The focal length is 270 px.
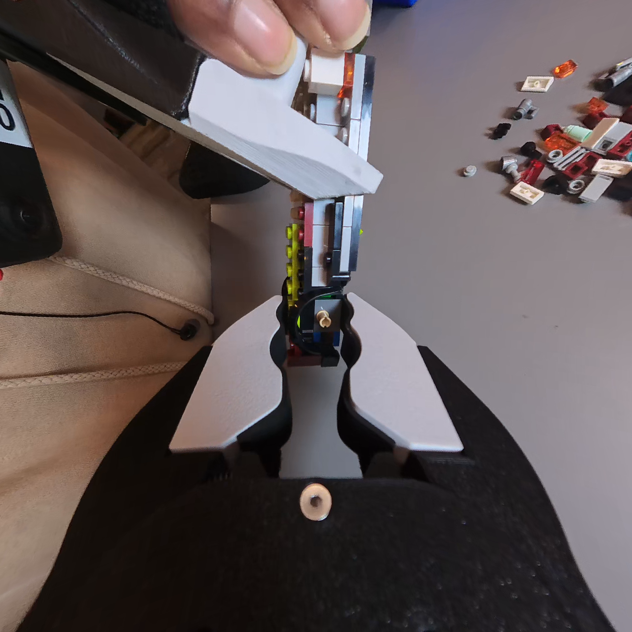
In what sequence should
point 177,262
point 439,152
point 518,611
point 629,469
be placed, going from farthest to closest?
point 177,262 > point 439,152 > point 629,469 > point 518,611

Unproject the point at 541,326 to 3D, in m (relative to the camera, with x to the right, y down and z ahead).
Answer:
(0.130, 0.006, 0.153)

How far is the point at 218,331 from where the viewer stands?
0.276 m

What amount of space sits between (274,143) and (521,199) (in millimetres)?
182

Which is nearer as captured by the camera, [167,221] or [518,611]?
[518,611]

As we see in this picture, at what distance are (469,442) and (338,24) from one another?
0.359ft

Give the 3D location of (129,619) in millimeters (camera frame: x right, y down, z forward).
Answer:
(-26, 43, 37)

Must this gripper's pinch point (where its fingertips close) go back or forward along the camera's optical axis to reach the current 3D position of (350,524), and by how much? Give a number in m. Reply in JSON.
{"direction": "back", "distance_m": 0.098}

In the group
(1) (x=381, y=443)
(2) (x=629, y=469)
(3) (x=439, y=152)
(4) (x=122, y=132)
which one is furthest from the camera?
(4) (x=122, y=132)

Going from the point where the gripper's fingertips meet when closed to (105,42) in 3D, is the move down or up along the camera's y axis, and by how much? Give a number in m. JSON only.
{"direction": "up", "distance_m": 0.052}

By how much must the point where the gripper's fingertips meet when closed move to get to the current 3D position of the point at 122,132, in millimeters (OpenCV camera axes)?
(-1689, -1589, 2168)

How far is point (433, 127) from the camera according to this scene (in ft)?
0.717

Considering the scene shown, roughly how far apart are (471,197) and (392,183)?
6.3 centimetres

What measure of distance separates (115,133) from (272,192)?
118.46 inches

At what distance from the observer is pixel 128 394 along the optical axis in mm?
191

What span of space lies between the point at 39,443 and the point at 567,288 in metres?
0.314

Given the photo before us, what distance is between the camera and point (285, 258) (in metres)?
0.257

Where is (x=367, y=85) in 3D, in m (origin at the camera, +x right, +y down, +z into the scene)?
(0.016, -0.070, 0.081)

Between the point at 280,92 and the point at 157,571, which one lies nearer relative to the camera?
the point at 157,571

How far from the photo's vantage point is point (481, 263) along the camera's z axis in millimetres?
176

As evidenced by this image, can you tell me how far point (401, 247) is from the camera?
0.205m

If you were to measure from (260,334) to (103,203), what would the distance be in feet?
0.681

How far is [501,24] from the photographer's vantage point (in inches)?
8.37

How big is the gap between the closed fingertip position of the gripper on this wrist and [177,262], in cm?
17.7

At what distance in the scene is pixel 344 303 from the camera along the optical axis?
0.379 ft

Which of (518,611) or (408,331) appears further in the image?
(408,331)

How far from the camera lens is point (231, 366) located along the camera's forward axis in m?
0.085
